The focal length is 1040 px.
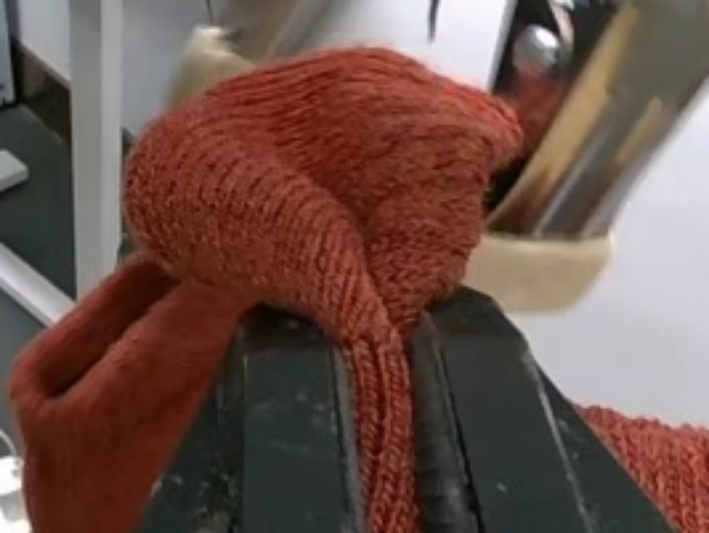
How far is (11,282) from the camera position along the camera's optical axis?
4.066ft

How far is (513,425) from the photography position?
73 mm

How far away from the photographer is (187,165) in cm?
9.2

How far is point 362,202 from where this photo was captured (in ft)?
0.30

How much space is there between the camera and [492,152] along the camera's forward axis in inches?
3.76

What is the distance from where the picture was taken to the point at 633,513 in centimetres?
7.0

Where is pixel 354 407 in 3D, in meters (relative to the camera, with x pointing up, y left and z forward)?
(-0.010, 0.000, 0.079)

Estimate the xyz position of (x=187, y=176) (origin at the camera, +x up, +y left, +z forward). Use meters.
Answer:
(0.008, 0.015, 0.092)

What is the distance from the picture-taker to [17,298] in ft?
4.04

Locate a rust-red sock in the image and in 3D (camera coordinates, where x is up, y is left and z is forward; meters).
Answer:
(333, 189), at (0.007, 0.002, 0.092)

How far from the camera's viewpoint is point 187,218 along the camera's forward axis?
92 mm

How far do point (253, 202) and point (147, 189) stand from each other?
1.3cm
